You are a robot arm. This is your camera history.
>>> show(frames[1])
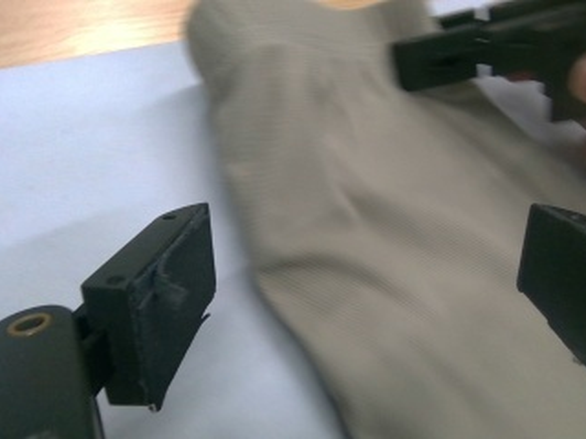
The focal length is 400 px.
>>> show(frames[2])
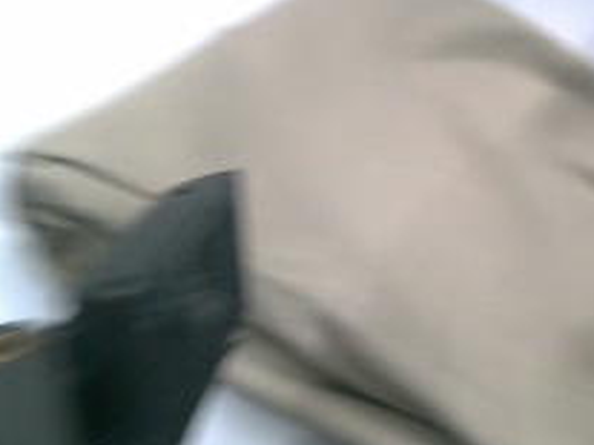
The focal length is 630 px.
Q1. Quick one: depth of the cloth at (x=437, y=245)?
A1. 7.3 in.

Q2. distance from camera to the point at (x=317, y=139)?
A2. 8.1 in.

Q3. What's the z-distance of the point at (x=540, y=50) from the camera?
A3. 9.1 in.

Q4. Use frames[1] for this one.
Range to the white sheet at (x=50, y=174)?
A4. 5.4 in.

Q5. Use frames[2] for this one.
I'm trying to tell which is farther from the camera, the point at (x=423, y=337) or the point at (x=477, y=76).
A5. The point at (x=477, y=76).

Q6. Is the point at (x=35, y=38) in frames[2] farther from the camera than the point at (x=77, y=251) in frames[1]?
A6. Yep.

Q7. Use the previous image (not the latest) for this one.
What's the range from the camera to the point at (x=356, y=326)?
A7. 5.1 in.

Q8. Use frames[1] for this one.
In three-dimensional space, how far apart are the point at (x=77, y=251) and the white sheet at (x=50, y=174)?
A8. 1.2 in.

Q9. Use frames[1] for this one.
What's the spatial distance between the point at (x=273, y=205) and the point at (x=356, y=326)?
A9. 1.9 in.

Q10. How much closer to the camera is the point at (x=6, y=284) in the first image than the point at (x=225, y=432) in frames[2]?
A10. 1.6 in.

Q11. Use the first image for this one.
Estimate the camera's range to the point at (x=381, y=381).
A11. 4.9 in.

